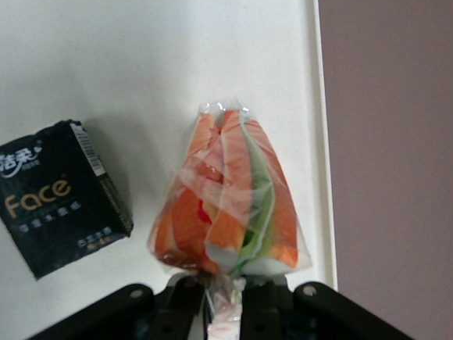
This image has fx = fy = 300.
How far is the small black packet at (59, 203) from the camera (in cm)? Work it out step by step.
Actual span ≈ 7.1 cm
Edges: (28, 135), (84, 256)
Span in the image = √((84 - 28)² + (256 - 135)²) = 133 px
Depth = focal length · actual span / span in the image = 300 · 7.1 / 133 = 16.0 cm
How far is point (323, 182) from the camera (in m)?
0.222
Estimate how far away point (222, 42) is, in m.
0.203
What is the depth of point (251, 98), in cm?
21.0
